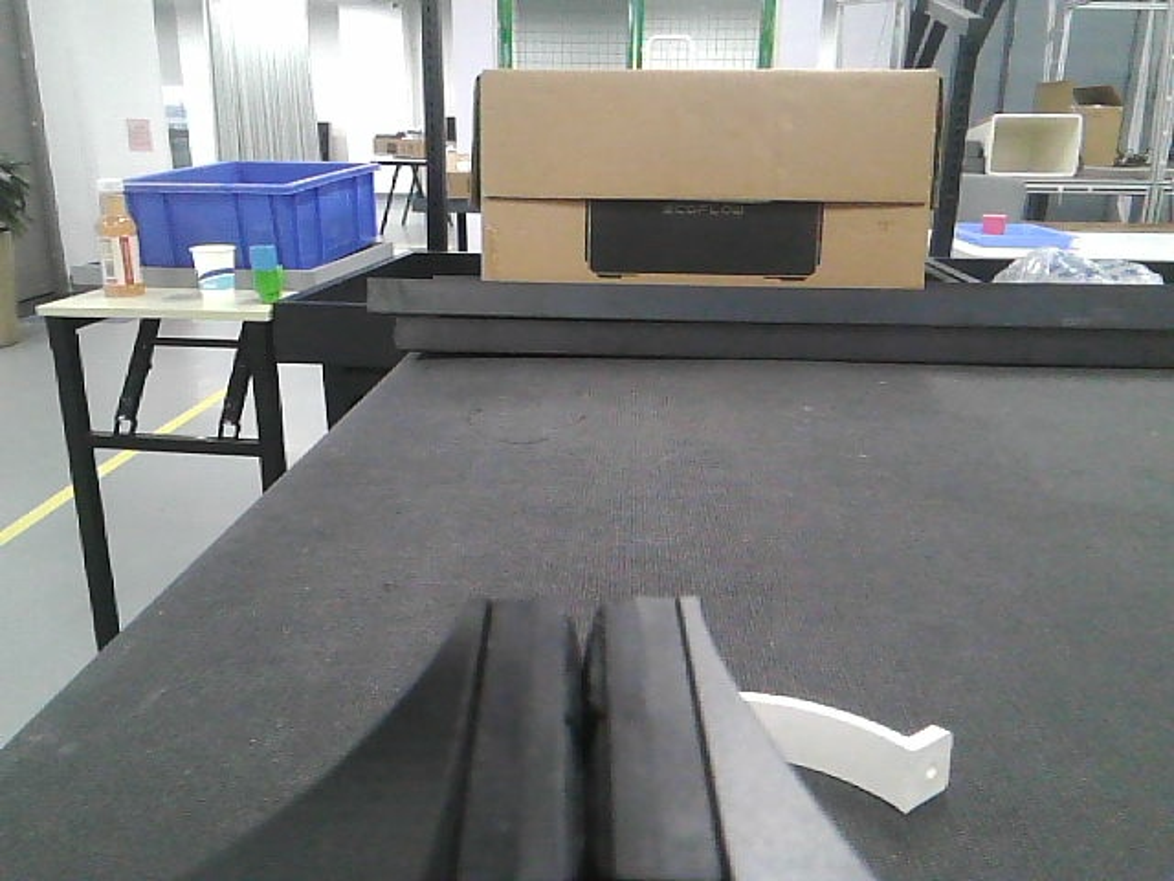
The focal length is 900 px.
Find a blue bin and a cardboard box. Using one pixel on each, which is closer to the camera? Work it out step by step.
Blue bin: at (312, 210), depth ≈ 160.2 cm
Cardboard box: at (780, 178), depth ≈ 92.2 cm
Comparison: 92.2 < 160.2
Closer: cardboard box
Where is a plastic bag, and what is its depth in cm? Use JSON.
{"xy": [1046, 265], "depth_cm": 171.0}
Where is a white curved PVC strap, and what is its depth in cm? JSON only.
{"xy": [903, 769], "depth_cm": 32.6}
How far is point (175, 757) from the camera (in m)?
0.357
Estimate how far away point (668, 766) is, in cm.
8.0
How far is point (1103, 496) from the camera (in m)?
0.608
